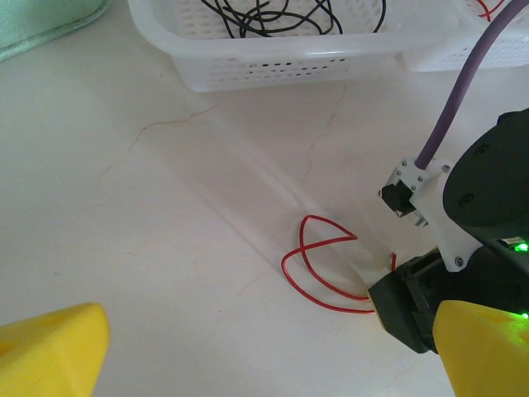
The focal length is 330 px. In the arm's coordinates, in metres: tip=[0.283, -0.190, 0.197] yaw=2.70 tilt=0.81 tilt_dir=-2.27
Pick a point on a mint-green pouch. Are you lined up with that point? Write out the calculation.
Mint-green pouch: at (30, 22)
Where the gripper would land, going straight down: (213, 314)
Offset right in the picture ~ -0.161 m
Offset up in the picture ~ 0.224 m
Picture right, in the arm's axes = (cos(yaw), sin(yaw)) = (cos(2.70), sin(2.70)) = (-0.904, 0.427)
Picture up, in the arm's axes = (-sin(yaw), cos(yaw)) = (-0.427, -0.904)
Move = offset right * picture right + offset up * picture up = -0.161 * (-0.904, 0.427) + 0.224 * (-0.427, -0.904) = (0.050, -0.271) m
Target = tip + move = (0.283, -0.190) + (0.050, -0.271) = (0.333, -0.461) m
Length of the move = sqrt(0.050**2 + (-0.271)**2) = 0.276 m
Lined up (within 0.02 m)? 0.276 >= 0.02, so no
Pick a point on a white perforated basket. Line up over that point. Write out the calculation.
White perforated basket: at (351, 50)
Where the gripper would land, going straight down: (213, 314)
Offset right in the picture ~ 0.084 m
Offset up in the picture ~ 0.182 m
Picture right, in the arm's axes = (cos(yaw), sin(yaw)) = (cos(2.70), sin(2.70)) = (-0.904, 0.427)
Picture up, in the arm's axes = (-sin(yaw), cos(yaw)) = (-0.427, -0.904)
Move = offset right * picture right + offset up * picture up = 0.084 * (-0.904, 0.427) + 0.182 * (-0.427, -0.904) = (-0.154, -0.129) m
Target = tip + move = (0.283, -0.190) + (-0.154, -0.129) = (0.129, -0.319) m
Length of the move = sqrt((-0.154)**2 + (-0.129)**2) = 0.201 m
Already lined up (within 0.02 m)? 0.201 >= 0.02, so no
